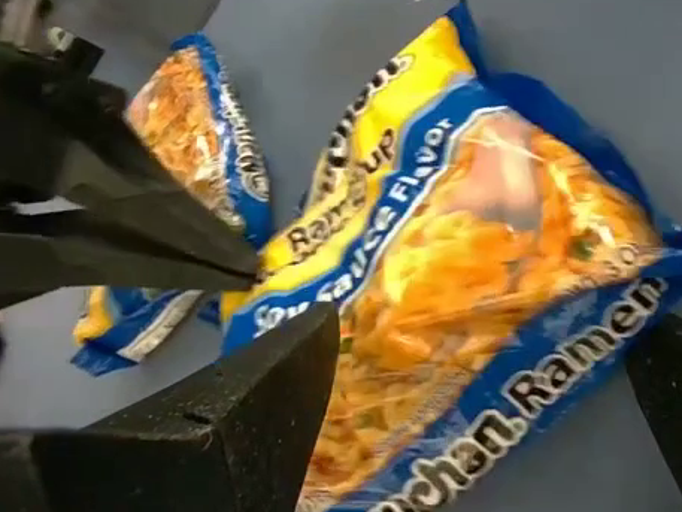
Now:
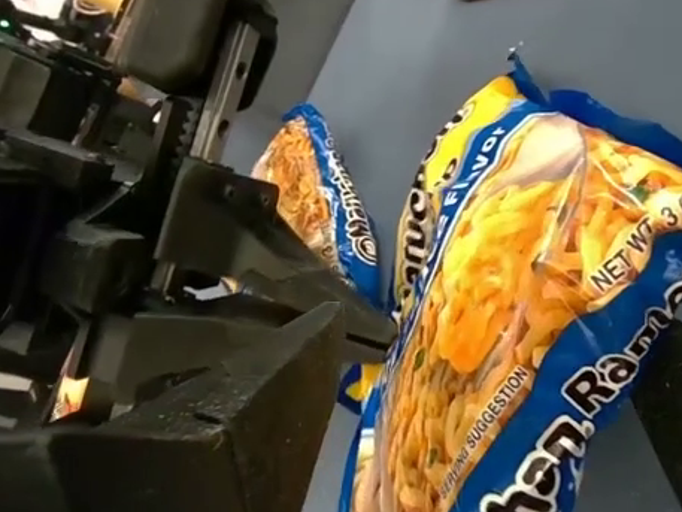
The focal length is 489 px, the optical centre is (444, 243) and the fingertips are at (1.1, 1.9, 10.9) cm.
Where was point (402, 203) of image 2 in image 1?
[319, 148]
